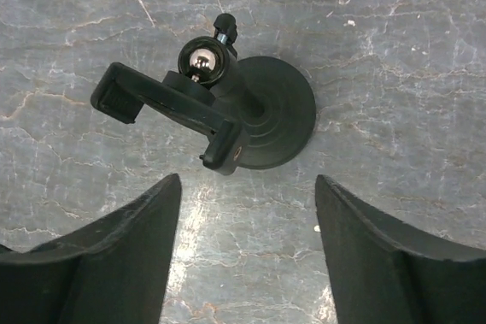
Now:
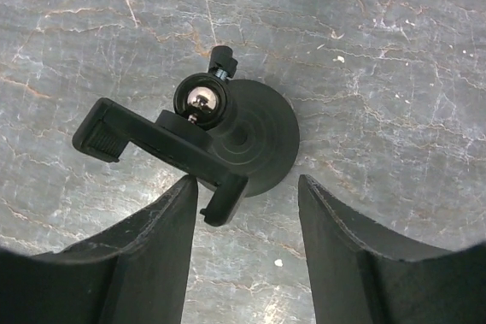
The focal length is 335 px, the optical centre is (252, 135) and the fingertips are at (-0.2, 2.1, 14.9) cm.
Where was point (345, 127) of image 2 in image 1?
[365, 88]
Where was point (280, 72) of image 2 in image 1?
[294, 45]
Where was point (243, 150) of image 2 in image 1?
[261, 122]
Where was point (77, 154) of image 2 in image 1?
[115, 151]
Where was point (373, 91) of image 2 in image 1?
[388, 49]
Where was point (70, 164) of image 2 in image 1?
[110, 161]
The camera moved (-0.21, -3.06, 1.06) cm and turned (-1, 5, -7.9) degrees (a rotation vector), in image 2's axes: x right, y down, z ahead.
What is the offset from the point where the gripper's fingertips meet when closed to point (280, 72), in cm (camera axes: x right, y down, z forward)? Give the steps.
In image 1: (294, 45)
Lens distortion: small
With the camera's turn undone = (294, 45) rotated by (1, -5, 7.9) degrees = (277, 44)
Shift in y = 44 - 72 = -28 px
Pixels from centre = 44 - 135 = -91 px
Depth = (focal length × move down - pixels from centre × move ahead) / shift = (335 × (-3.06) - (-91) × 1.06) / (-28) = (-1025.1 - (-96.46)) / (-28) = -928.64 / (-28) = 33.2 cm
Right of the camera = (x - centre x) × depth / focal length = (280 - 252) × 33.2 / 335 = 2.8 cm
Down from the camera = (y - centre y) × depth / focal length = (72 - 135) × 33.2 / 335 = -6.2 cm
From the fingertips = (right, down, depth) - fingertips = (2.8, -6.2, 33.2) - (-0.2, 2.1, 14.9) = (3.0, -8.3, 18.3) cm
Is that point where the fingertips would close? no
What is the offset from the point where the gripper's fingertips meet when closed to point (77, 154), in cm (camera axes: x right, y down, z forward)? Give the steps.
In image 1: (115, 151)
Lens distortion: small
With the camera's turn undone = (115, 151) rotated by (1, -5, 7.9) degrees = (79, 124)
Shift in y = 124 - 154 = -30 px
Pixels from centre = 124 - 135 = -11 px
Depth = (focal length × move down - pixels from centre × move ahead) / shift = (335 × (-3.06) - (-11) × 1.06) / (-30) = (-1025.1 - (-11.66)) / (-30) = -1013.44 / (-30) = 33.8 cm
Right of the camera = (x - centre x) × depth / focal length = (77 - 252) × 33.8 / 335 = -17.7 cm
Down from the camera = (y - centre y) × depth / focal length = (154 - 135) × 33.8 / 335 = 1.9 cm
From the fingertips = (right, down, depth) - fingertips = (-17.7, 1.9, 33.8) - (-0.2, 2.1, 14.9) = (-17.5, -0.2, 18.9) cm
Is that point where the fingertips would close? no
